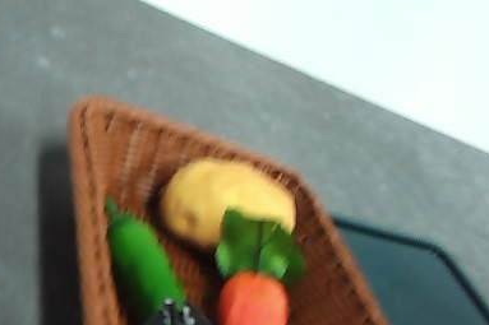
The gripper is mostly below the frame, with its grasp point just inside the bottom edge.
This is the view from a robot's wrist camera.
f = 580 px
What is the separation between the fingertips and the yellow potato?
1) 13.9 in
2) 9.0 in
2) 9.0 in
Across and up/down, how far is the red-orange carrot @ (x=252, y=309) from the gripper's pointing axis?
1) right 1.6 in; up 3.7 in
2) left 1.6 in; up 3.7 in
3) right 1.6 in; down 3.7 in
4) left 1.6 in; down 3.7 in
3) right 1.6 in; down 3.7 in
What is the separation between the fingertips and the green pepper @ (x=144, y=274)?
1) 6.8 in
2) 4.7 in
1) 6.8 in
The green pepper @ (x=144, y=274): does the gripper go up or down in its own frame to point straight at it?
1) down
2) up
1) down
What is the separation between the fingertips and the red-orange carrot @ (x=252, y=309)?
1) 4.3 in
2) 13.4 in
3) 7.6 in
3) 7.6 in
